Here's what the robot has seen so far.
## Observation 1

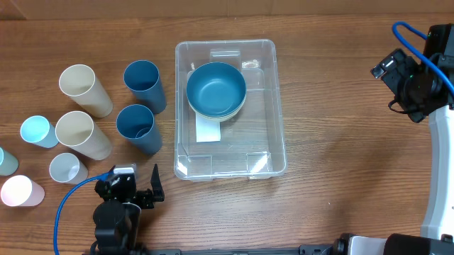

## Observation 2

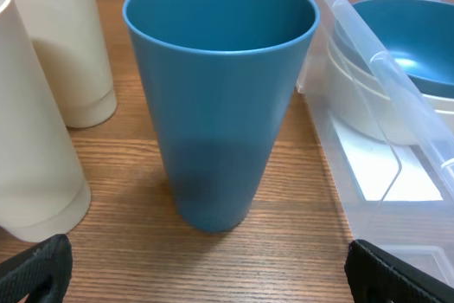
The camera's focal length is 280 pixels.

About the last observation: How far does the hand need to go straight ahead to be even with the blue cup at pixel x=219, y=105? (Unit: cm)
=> 4.8 centimeters
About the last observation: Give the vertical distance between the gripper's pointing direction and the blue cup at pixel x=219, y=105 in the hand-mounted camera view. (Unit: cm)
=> 3.5 centimeters up
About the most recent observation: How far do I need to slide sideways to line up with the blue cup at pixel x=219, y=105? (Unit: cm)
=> 0.4 centimeters right
